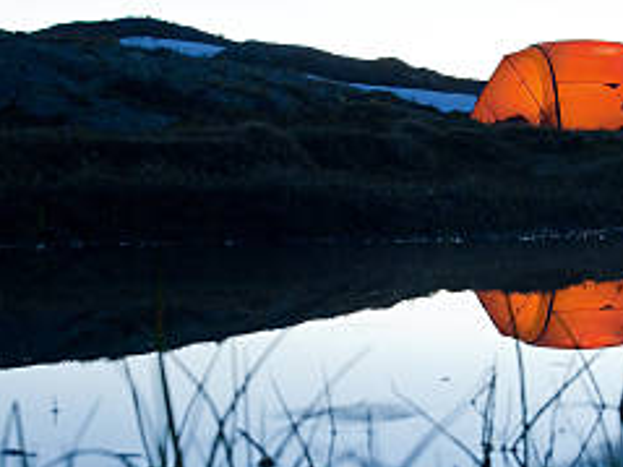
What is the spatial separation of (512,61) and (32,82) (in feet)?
50.7

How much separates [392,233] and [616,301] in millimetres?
6785

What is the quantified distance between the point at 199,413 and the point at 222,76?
33.8 meters

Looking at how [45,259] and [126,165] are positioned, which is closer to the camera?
[45,259]

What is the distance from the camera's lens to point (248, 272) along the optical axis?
12521mm

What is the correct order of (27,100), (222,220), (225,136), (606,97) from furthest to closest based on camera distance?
(606,97), (27,100), (225,136), (222,220)

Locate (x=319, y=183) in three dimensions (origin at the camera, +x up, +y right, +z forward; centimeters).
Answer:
(74, 12, 1817)

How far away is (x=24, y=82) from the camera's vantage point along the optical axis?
31.8 meters

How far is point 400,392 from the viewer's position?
633cm

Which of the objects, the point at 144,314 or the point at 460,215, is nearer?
the point at 144,314

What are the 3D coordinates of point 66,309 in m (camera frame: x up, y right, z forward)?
(-0.62, -2.00, 9.73)

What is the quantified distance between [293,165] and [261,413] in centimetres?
1561

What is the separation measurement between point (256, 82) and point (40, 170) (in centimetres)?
2342

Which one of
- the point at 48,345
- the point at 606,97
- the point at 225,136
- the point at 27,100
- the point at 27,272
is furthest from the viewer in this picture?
the point at 606,97

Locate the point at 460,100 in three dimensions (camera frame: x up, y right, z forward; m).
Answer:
(7.08, 7.97, 64.49)

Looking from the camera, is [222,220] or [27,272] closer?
[27,272]

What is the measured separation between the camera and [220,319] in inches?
361

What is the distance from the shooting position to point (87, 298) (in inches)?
408

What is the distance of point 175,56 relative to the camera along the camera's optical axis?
4163cm

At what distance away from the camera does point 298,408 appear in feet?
19.1

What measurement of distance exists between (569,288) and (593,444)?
6583mm

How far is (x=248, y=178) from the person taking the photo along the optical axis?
1817 centimetres

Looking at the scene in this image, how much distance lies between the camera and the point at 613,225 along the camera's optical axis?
65.9 ft
